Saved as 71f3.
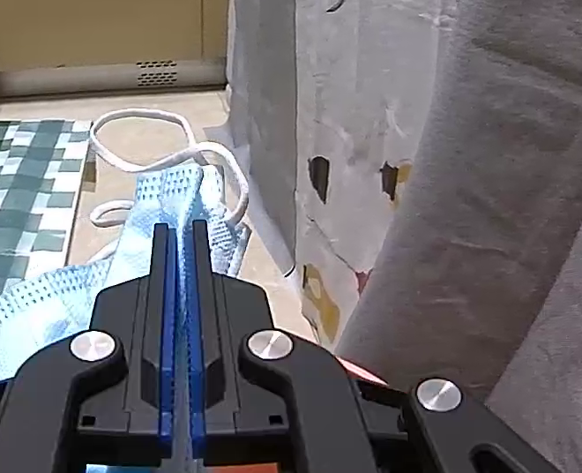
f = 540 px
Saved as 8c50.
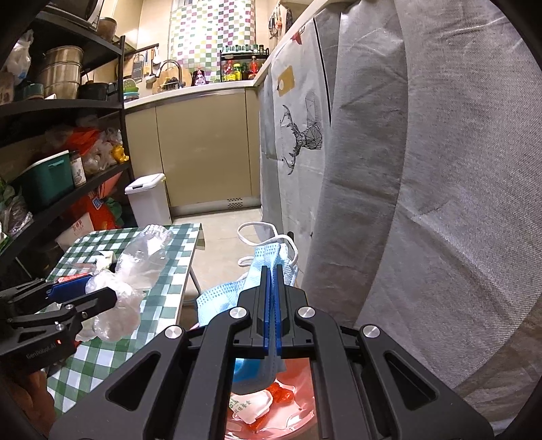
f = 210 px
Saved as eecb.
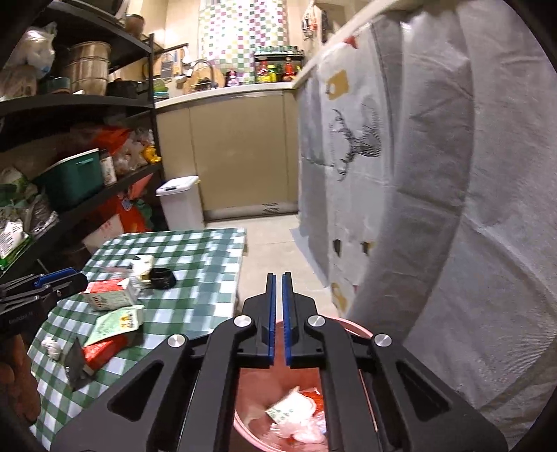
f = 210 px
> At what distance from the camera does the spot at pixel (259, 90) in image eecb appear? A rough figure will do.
101 cm
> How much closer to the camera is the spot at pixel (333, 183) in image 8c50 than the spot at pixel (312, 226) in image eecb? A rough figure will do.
66 cm
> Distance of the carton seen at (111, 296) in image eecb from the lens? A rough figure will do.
29 cm
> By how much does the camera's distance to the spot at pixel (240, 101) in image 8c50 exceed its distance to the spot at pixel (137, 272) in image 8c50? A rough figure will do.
89 cm
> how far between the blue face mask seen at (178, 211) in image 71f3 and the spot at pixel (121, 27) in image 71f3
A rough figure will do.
120 cm
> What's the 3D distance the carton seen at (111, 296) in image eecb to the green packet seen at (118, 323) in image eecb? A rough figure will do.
8 cm
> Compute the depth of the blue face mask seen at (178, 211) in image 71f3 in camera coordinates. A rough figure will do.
13 cm
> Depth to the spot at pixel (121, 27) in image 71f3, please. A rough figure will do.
117 cm
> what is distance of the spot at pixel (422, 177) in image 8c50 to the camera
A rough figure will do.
16 cm
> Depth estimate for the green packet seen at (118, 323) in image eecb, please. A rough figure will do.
24 cm
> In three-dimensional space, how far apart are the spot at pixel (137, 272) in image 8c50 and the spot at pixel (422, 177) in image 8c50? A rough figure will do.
28 cm
